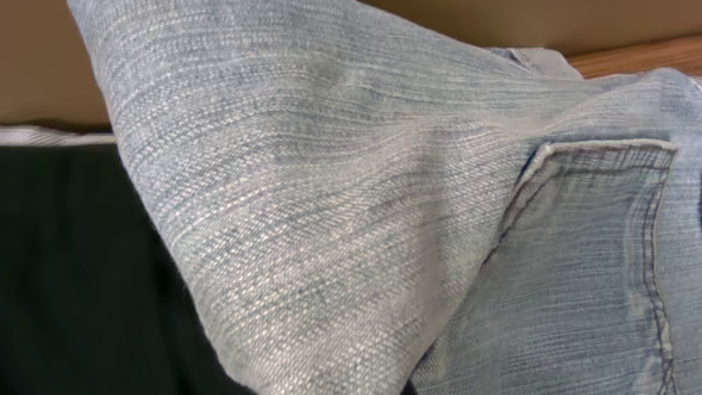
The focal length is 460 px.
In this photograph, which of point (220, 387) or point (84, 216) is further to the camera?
point (84, 216)

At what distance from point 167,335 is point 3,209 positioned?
0.11m

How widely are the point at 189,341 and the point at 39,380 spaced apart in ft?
0.23

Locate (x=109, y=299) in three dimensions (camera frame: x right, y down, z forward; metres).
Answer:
(-0.113, 0.048, 0.212)

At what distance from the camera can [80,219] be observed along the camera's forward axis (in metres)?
0.23

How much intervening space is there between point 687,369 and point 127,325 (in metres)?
0.25

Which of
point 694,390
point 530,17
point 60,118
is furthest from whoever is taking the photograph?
point 60,118

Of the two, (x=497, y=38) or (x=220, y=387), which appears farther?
(x=497, y=38)

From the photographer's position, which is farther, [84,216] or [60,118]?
[60,118]

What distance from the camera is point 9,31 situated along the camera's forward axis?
182mm

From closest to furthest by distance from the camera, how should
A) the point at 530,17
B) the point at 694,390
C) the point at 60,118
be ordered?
the point at 694,390
the point at 530,17
the point at 60,118

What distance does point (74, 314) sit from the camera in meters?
0.21

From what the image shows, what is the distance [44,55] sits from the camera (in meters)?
0.20

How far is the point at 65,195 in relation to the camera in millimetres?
230

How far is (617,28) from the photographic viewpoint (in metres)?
0.24

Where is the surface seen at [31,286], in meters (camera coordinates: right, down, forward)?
(-0.151, 0.042, 0.214)

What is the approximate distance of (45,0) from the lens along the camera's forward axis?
0.17 meters

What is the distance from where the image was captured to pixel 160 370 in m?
0.20

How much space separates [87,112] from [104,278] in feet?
0.31

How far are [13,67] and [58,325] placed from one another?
11.8cm

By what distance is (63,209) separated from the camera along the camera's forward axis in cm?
22.7

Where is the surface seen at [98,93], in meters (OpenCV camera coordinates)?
(-0.128, -0.053, 0.232)

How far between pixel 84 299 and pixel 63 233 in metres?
0.04
